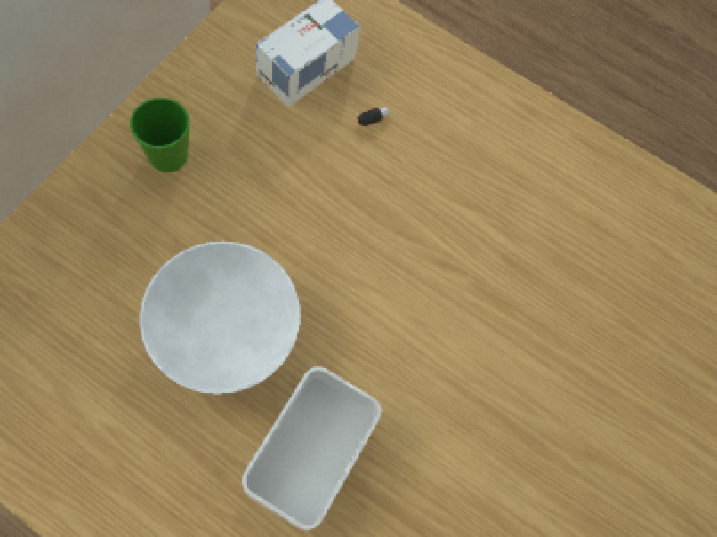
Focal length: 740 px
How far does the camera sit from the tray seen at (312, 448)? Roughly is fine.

The image puts the tray seen at (312, 448) at a depth of 87 centimeters.

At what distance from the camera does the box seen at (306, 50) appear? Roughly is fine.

Judging by eye, the box seen at (306, 50) is 98 centimeters from the camera.

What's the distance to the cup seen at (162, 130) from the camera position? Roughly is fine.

The distance between the lens and the cup seen at (162, 130) is 97 centimeters.

